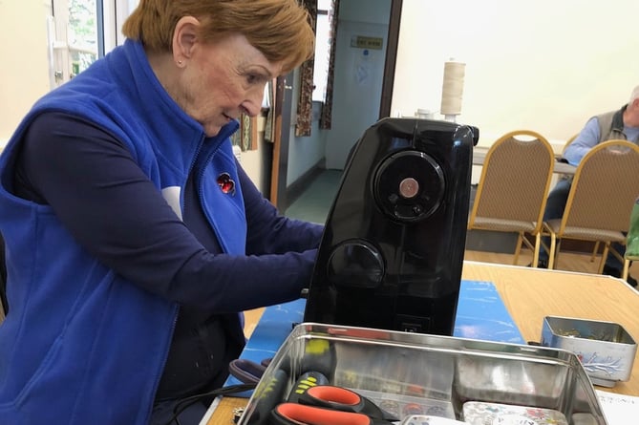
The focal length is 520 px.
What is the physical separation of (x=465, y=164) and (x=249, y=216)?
50 centimetres

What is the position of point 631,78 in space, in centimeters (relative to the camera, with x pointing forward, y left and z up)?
(362, -217, 93)

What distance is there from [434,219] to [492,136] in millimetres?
3370

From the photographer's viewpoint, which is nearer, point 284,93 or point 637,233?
point 637,233

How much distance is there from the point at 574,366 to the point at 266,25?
21.8 inches

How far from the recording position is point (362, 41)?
6566 millimetres

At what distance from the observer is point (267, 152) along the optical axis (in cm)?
374

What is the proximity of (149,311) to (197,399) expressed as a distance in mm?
130

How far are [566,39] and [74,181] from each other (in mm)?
3795

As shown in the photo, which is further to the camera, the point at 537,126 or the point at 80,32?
the point at 537,126

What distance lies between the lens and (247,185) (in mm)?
1000

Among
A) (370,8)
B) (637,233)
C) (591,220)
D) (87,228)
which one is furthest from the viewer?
(370,8)

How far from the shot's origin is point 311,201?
15.7ft

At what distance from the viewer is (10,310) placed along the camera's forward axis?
2.43ft

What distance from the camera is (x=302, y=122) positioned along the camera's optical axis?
4543 millimetres

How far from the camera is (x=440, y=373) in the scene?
1.68 feet

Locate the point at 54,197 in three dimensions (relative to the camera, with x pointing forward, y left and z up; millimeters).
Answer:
(627, 319, 18)

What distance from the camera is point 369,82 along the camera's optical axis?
6.71 m

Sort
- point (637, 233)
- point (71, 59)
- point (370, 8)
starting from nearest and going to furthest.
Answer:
point (637, 233) < point (71, 59) < point (370, 8)

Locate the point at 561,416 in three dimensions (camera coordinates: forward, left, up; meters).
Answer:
(0.49, -0.23, -0.19)

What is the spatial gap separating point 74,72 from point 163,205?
1296mm

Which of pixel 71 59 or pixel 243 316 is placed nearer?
pixel 243 316

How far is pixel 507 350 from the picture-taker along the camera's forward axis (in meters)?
0.49
